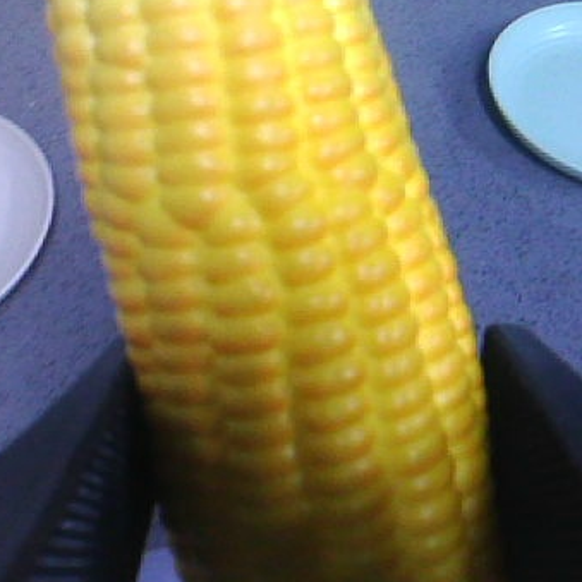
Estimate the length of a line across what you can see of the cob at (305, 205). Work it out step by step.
True size ≈ 4.0 cm
Edge pixels: (103, 257), (424, 175)
Apparent size = √((424 − 103)² + (257 − 175)²) = 331 px
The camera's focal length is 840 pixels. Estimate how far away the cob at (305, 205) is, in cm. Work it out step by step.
Depth = focal length × true size ÷ apparent size = 840 × 4.0 ÷ 331 = 10.2 cm
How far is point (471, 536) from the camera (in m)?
0.101
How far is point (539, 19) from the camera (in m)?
0.674
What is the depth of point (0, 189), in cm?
54.4
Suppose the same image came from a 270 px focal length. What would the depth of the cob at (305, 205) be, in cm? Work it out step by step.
Depth = focal length × true size ÷ apparent size = 270 × 4.0 ÷ 331 = 3.3 cm
